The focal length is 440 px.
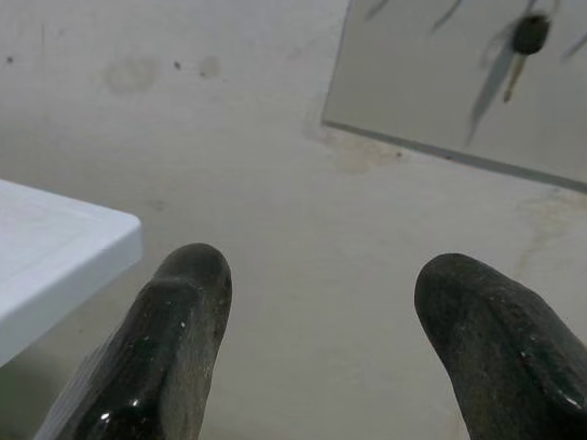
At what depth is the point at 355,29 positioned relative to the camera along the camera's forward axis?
18.25 inches

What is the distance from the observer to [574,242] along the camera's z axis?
48.2 cm

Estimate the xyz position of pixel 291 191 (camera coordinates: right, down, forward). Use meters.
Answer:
(-0.003, -0.036, 0.549)

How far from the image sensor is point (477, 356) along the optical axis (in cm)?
7.7

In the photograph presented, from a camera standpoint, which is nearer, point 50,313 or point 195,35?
point 50,313

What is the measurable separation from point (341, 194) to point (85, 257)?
28.9 centimetres

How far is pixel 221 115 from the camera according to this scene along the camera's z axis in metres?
0.540

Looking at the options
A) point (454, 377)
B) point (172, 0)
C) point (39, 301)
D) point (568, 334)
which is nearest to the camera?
point (568, 334)

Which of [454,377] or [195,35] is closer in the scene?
[454,377]

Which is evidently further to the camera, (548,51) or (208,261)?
(548,51)

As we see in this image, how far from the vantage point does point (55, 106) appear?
1.941ft

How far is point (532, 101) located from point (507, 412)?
1.476 ft

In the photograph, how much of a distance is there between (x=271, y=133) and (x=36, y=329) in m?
0.321

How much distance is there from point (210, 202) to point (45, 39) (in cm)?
29.1

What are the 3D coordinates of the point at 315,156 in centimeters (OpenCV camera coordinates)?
(2.6, -7.5, 52.5)

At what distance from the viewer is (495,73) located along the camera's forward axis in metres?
0.438

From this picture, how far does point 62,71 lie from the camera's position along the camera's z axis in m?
0.571

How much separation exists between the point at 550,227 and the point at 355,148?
9.16 inches

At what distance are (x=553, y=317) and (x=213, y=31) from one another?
20.26 inches

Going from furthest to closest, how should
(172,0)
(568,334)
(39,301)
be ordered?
(172,0) > (39,301) > (568,334)

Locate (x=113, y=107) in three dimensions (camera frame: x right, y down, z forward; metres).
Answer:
(-0.236, -0.148, 0.576)

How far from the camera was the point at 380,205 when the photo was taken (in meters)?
0.524

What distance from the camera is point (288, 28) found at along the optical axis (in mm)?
484
